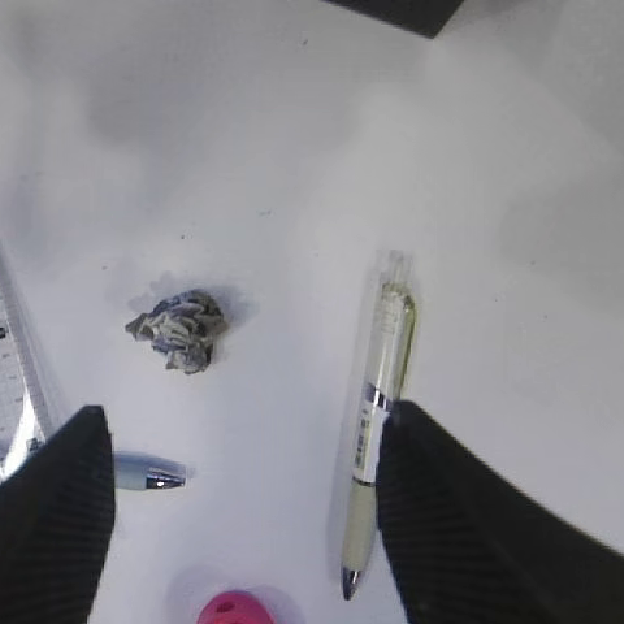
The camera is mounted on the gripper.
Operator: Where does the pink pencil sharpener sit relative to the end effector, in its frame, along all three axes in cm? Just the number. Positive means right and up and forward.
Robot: [-0.3, -16.6, 9.6]
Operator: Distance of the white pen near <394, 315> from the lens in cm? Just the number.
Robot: 26.2
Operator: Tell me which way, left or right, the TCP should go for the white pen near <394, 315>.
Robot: right
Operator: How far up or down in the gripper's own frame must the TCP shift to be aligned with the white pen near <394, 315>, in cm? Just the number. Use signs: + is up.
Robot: -4.6
